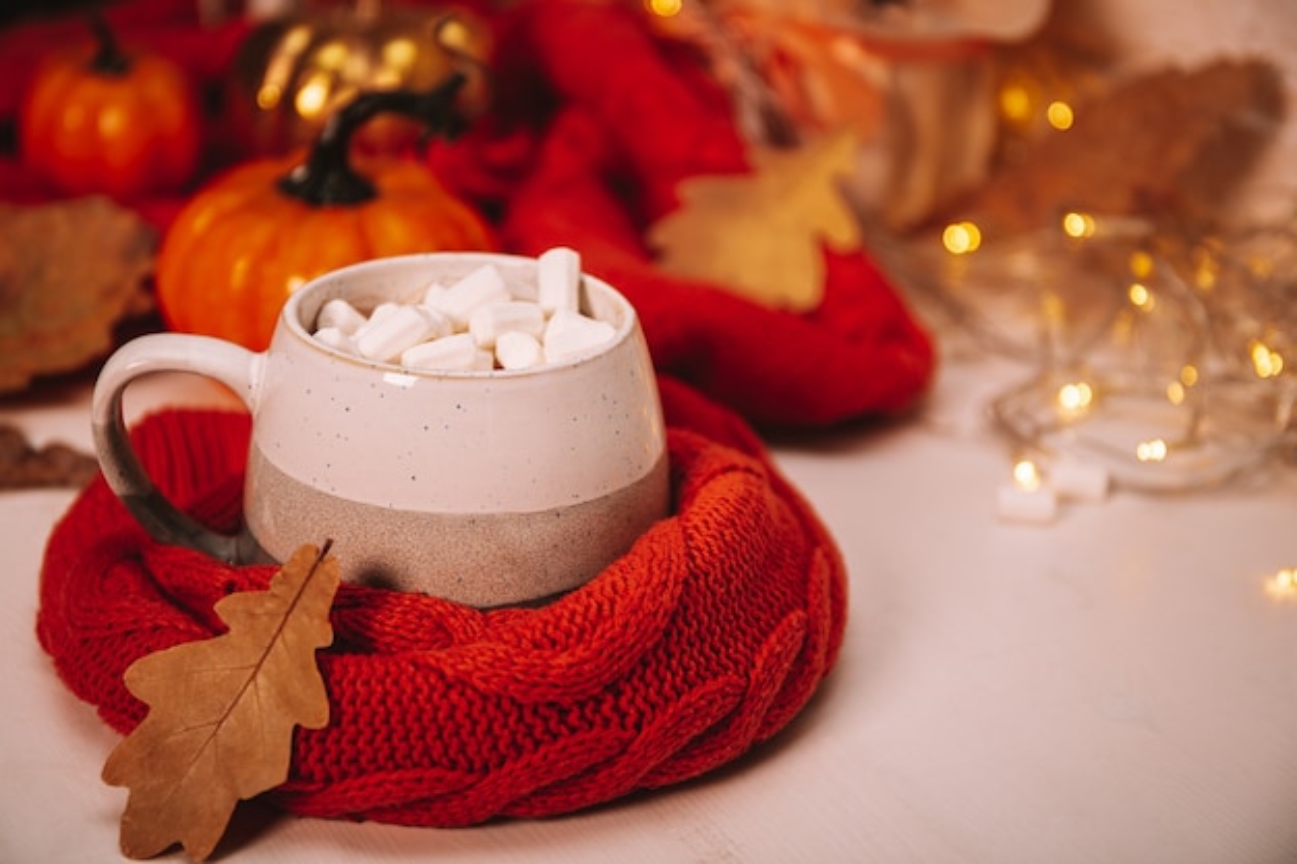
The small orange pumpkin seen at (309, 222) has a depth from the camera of 757 mm.
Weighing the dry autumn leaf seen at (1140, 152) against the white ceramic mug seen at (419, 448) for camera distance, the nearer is the white ceramic mug.
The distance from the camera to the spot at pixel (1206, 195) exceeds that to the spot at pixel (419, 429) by 408 mm.
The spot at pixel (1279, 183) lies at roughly 949 mm from the camera.
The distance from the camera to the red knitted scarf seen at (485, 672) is 557 mm.
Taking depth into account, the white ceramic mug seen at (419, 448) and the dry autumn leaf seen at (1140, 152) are 478 mm apart.
